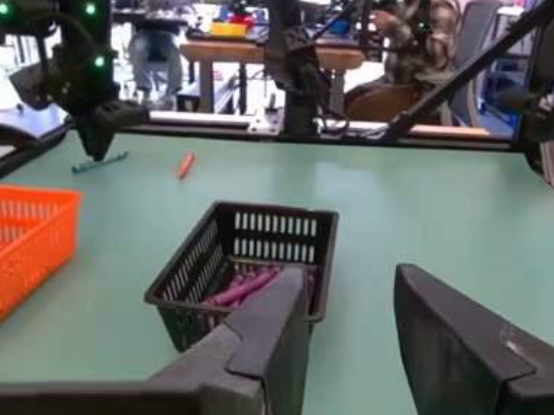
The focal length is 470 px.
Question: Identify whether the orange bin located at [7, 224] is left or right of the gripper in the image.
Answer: left

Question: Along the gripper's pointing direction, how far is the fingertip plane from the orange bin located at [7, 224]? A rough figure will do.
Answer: around 30 centimeters

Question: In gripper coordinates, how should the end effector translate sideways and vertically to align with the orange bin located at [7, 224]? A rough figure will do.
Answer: 29 centimeters to the left, 11 centimeters down

